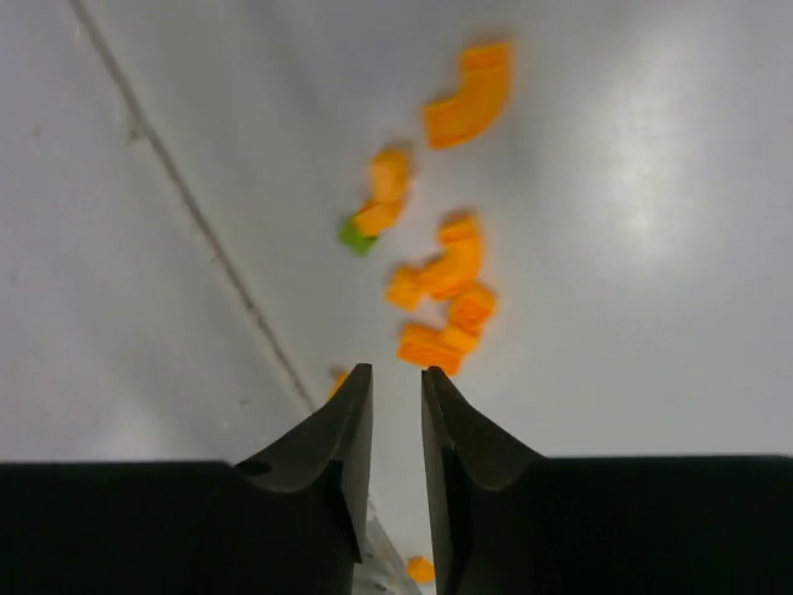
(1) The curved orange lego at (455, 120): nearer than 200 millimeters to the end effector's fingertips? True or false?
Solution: true
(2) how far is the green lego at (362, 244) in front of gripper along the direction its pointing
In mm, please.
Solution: 82 millimeters
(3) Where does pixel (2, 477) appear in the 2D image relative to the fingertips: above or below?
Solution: below
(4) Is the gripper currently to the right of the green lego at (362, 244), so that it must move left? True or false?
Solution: true
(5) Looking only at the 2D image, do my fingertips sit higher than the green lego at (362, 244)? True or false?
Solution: false
